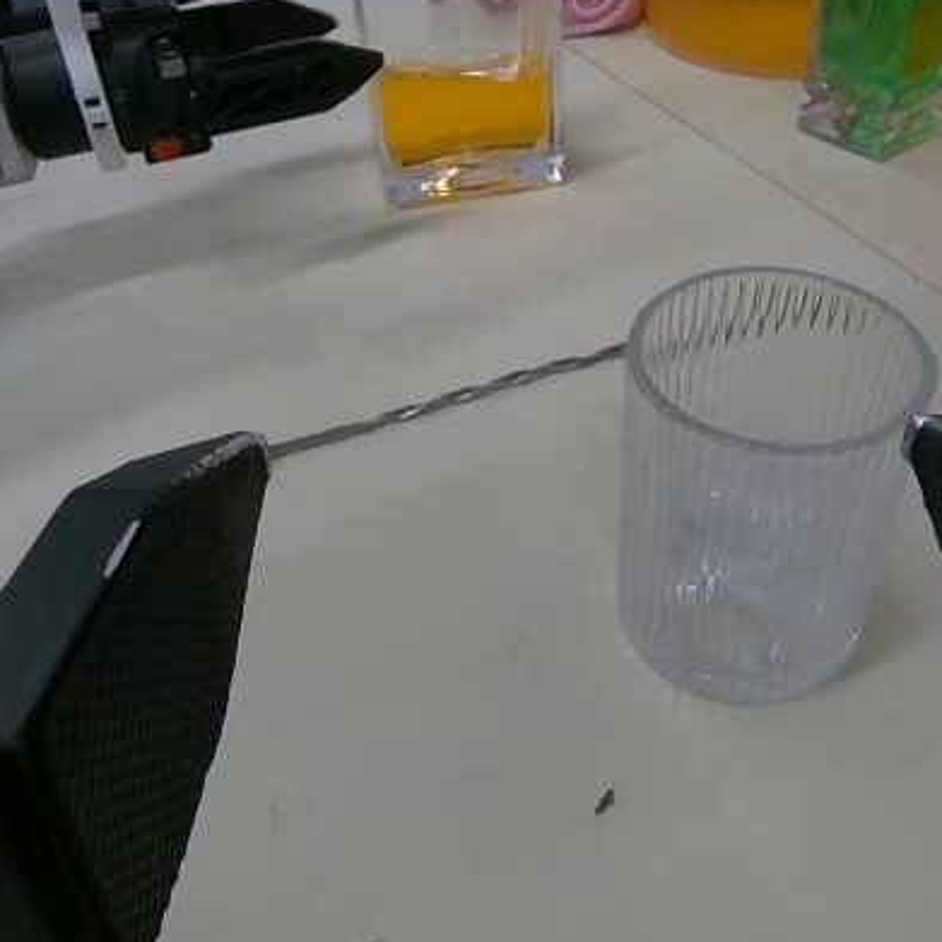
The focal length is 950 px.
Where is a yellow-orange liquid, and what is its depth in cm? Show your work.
Location: (442, 114)
Opposite edges: (381, 115), (550, 115)
Span in pixels = 550 - 381 = 169 px
True span ≈ 7.8 cm
Distance = focal length * true span / span in pixels = 950 * 7.8 / 169 = 43.8 cm
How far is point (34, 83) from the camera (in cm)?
35.6
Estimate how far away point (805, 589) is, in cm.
21.9
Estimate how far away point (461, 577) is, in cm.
28.5
